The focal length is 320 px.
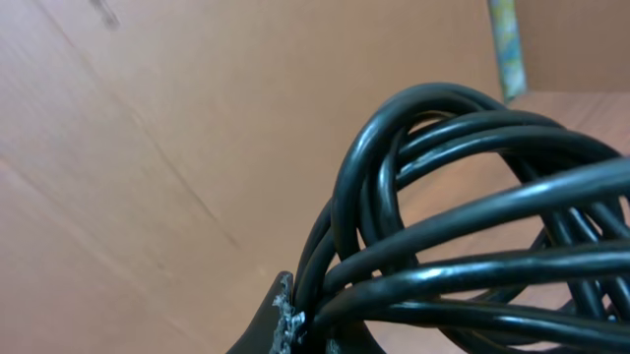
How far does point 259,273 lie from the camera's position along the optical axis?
0.535 metres

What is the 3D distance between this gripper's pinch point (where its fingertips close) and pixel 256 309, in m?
0.502

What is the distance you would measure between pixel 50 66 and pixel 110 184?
0.143m

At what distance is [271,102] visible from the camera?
0.473m

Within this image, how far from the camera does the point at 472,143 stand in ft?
0.249

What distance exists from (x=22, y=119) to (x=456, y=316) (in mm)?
452

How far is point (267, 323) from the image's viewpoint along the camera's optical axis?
0.064 m

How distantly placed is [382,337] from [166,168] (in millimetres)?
389

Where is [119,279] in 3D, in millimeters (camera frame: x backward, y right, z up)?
(-429, -266, -139)

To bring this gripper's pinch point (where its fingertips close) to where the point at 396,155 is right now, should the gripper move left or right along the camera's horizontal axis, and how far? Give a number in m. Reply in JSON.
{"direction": "right", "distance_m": 0.021}

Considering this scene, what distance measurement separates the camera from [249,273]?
525 millimetres

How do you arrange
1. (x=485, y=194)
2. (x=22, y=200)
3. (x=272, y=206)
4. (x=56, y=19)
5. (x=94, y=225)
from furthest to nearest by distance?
(x=485, y=194)
(x=272, y=206)
(x=94, y=225)
(x=22, y=200)
(x=56, y=19)

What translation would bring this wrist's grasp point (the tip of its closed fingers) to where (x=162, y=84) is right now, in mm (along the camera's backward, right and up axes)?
(-302, -190, 150)

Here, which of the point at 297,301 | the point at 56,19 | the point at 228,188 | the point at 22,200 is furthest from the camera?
the point at 228,188

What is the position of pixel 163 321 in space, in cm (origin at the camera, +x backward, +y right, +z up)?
(-47.2, -22.6, -21.4)

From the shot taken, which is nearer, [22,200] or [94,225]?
[22,200]

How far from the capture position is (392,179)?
7.8 centimetres

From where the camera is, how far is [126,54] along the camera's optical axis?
1.217ft

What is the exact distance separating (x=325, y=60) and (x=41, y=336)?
0.536 meters

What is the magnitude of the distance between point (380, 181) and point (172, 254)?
452 millimetres

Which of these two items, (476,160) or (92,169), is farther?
(476,160)

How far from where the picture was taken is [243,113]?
45.7 cm

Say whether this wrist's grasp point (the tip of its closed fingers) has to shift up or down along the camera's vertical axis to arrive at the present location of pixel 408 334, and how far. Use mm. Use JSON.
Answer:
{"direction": "down", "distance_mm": 191}

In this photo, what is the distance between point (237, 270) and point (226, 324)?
97 mm

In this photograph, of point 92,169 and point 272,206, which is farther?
point 272,206

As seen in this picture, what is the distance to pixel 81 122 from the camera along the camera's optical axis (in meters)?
0.367

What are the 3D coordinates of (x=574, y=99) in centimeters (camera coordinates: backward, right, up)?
(-66.3, 54.1, 16.3)
